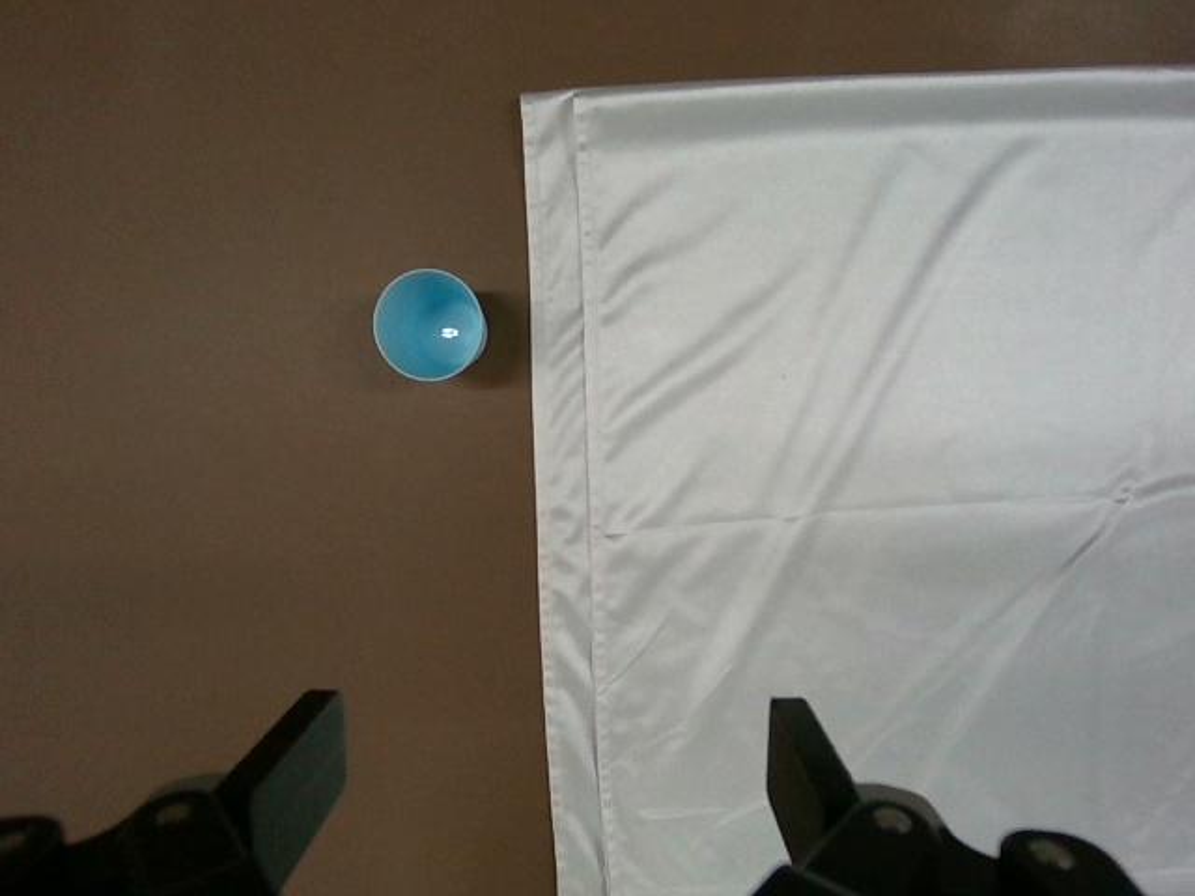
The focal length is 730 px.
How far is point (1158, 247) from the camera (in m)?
0.574
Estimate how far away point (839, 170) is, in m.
0.567
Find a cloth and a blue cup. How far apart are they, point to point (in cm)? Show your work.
Cloth: at (865, 325), depth ≈ 58.0 cm
Blue cup: at (430, 322), depth ≈ 58.0 cm
Offset in the image plane ≈ 34.9 cm
Depth offset = 58.0 - 58.0 = 0.0 cm
Straight-line distance = √(offset in the image plane² + depth offset²) = √(34.9² + 0.0²) = 34.9 cm
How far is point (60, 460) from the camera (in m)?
0.587
